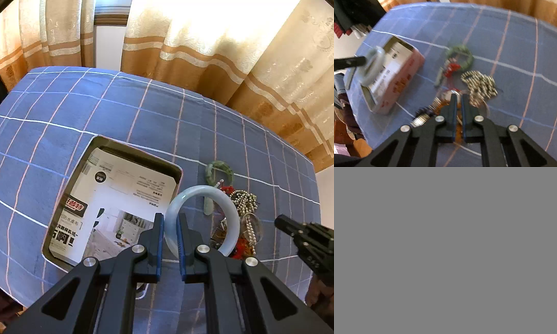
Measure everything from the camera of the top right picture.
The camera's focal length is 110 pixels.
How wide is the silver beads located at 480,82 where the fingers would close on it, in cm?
5.6

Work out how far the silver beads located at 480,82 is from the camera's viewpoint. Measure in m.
0.211

